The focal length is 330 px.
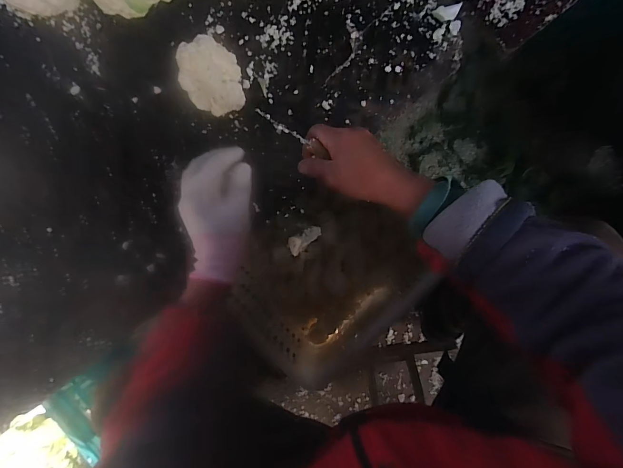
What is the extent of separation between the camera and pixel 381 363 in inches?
33.12

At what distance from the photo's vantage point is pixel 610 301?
24.5cm

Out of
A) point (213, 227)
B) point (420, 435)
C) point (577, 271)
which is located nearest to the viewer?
point (420, 435)

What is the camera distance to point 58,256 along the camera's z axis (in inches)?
18.37

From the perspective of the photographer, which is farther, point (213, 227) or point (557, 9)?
point (557, 9)

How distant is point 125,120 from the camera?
17.65 inches

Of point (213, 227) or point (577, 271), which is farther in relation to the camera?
point (213, 227)

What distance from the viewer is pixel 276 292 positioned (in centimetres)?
66.3

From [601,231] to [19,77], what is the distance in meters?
0.754

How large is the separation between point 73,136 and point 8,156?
4.07 inches

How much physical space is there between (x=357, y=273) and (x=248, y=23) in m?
0.451

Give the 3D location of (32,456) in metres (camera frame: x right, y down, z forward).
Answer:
(-0.569, 0.454, 0.666)

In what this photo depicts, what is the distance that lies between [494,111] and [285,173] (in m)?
0.574

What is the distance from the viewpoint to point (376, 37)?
0.425m

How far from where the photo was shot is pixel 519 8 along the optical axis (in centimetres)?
40.3

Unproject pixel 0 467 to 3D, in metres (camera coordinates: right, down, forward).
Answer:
(-0.605, 0.454, 0.636)

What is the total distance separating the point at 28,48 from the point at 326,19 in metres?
0.406

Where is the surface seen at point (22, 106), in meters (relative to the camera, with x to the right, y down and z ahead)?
(-0.402, -0.177, 0.455)

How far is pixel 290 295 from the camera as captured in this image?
0.667 m

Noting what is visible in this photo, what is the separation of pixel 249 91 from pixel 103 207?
0.852ft

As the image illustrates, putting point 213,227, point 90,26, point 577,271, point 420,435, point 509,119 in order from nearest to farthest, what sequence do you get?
point 420,435, point 577,271, point 213,227, point 90,26, point 509,119

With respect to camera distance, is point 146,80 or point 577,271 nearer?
point 577,271

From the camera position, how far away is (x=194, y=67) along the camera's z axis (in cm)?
36.8
